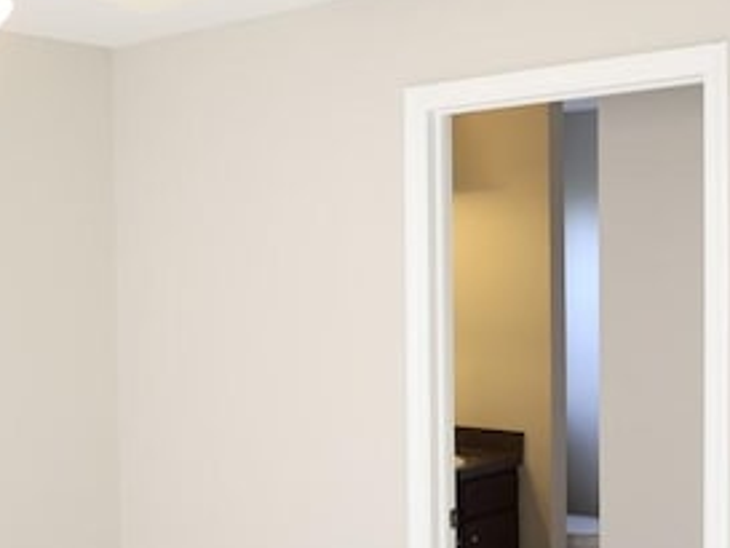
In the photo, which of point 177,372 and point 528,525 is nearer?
point 177,372

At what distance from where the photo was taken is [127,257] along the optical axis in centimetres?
411

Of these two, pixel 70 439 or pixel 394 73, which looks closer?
pixel 394 73

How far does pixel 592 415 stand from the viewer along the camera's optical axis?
636 cm

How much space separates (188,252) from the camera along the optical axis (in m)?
3.91

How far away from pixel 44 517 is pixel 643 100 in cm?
238

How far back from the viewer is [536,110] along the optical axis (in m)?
4.99

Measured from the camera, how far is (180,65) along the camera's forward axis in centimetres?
392

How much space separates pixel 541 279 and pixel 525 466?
0.78 meters

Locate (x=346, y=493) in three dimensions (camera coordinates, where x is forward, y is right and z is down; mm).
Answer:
(3483, -56, 643)

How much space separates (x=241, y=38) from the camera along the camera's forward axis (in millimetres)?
3728

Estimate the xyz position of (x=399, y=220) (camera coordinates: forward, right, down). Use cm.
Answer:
(334, 9, -15)

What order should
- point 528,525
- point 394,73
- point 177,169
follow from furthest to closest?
1. point 528,525
2. point 177,169
3. point 394,73

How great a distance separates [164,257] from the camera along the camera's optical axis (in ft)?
13.1

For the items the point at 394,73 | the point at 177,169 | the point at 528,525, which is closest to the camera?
the point at 394,73

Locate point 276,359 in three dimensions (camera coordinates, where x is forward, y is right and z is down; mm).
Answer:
(3655, -272, 263)

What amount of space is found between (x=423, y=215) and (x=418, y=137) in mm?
211

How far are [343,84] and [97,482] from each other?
1646mm

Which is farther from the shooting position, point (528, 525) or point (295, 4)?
point (528, 525)

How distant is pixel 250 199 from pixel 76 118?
74 centimetres

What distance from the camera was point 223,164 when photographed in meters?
3.80

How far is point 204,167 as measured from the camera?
12.7 ft

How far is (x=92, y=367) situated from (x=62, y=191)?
0.61m
